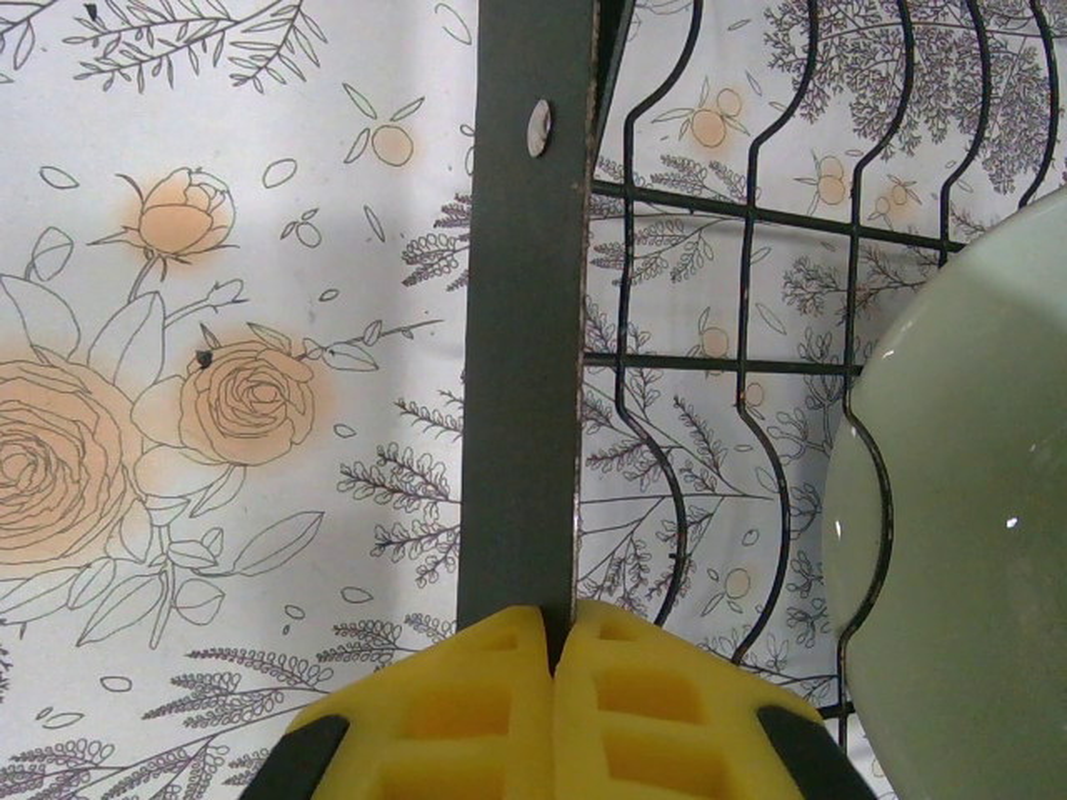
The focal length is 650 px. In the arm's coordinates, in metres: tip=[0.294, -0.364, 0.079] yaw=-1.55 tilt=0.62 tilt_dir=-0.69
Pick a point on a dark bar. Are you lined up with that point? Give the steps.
Dark bar: pixel (494, 557)
Going straight down, the gripper lands at: (433, 551)
Error right in the image ≈ 0.000 m
Error up in the image ≈ 0.007 m
Image right, in the arm's axes = (cos(yaw), sin(yaw)) = (cos(-1.55), sin(-1.55)) = (0.021, -1.000)
Image up, in the arm's axes = (-sin(yaw), cos(yaw)) = (1.000, 0.021)
Move = error right · image right + error up · image up = 0.000 · (0.021, -1.000) + 0.007 · (1.000, 0.021) = (0.007, 0.000) m
Goal = tip + move = (0.294, -0.364) + (0.007, 0.000) = (0.301, -0.364) m
Length of the move = √(0.007² + 0.000²) = 0.007 m
Lined up (within 0.02 m)? 0.007 < 0.02, so yes
